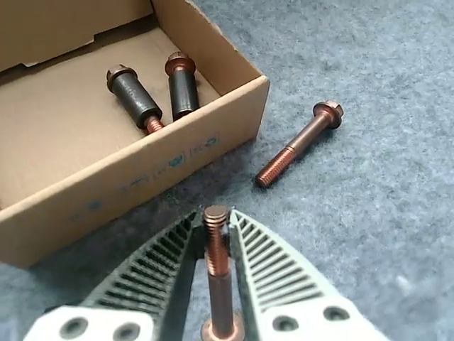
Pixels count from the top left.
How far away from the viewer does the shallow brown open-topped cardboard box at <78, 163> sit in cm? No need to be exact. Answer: 19
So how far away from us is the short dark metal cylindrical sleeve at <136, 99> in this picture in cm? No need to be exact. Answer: 20
